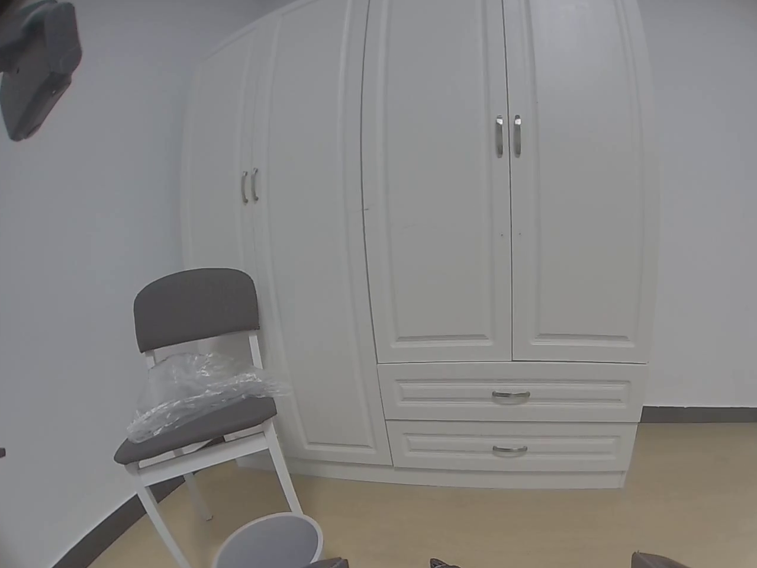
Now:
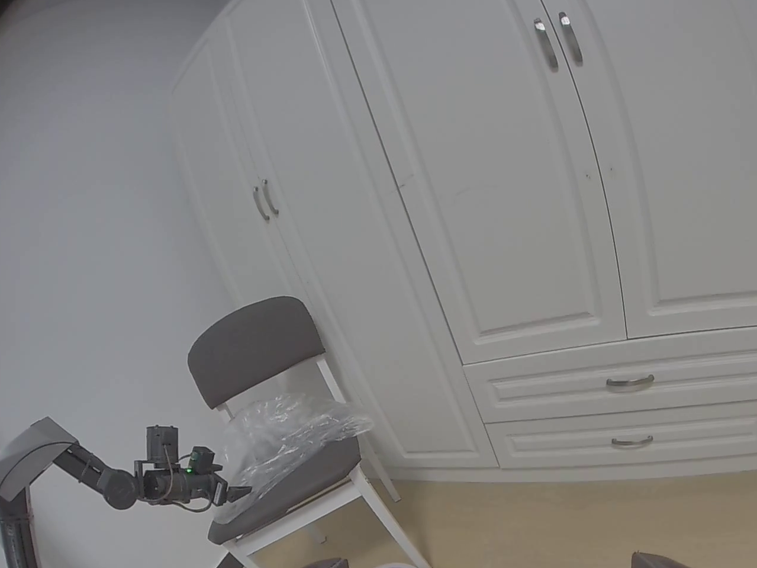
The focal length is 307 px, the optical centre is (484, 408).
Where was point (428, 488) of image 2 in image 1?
[321, 482]
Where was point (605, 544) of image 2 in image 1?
[480, 535]
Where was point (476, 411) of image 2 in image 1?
[381, 407]
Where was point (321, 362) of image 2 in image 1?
[253, 337]
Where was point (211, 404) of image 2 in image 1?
[142, 348]
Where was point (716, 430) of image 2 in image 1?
[580, 447]
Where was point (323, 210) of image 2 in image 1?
[297, 209]
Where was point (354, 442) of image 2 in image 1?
[271, 402]
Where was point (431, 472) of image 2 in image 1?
[328, 467]
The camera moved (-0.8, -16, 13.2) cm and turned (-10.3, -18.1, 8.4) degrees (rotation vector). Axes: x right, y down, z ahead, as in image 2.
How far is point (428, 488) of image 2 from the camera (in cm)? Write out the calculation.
In image 1: (321, 482)
Lens distortion: too large to triangulate
Estimated depth: about 110.4 cm
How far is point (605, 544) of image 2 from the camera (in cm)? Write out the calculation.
In image 1: (480, 535)
Lens distortion: too large to triangulate
Estimated depth: about 71.3 cm
